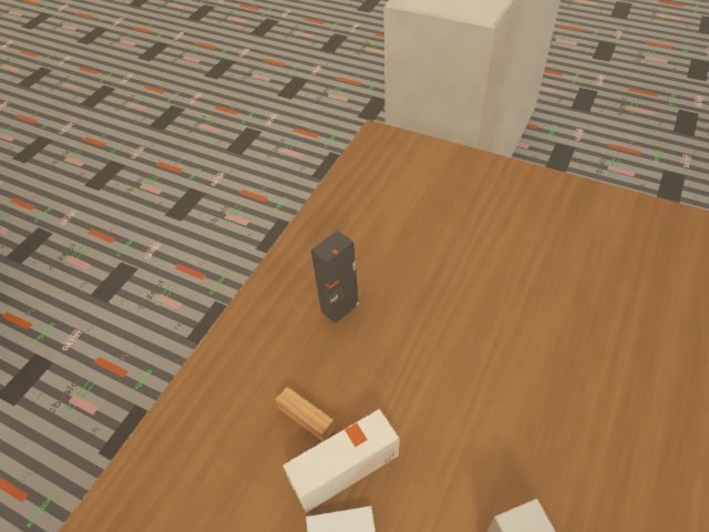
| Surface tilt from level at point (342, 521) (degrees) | 0 |
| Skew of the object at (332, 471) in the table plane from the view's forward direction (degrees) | 63 |
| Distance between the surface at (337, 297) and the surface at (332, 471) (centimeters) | 15.5 |
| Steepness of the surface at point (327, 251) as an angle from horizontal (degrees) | 1 |
